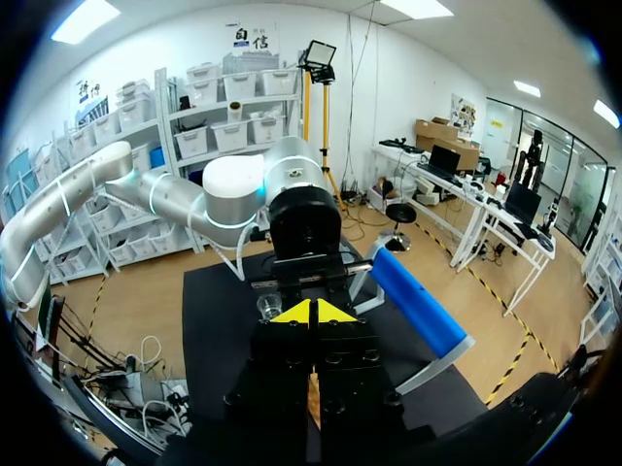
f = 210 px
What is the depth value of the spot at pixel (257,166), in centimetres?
Around 32.2 cm.
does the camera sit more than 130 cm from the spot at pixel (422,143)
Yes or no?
yes
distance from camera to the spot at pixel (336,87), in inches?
The spot at pixel (336,87) sits about 80.0 in away.
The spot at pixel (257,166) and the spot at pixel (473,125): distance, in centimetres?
Close to 539.5 cm.
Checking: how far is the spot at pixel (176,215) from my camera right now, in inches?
Somewhere near 13.7 in.
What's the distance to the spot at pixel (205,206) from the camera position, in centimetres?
Depth: 34.5 cm.
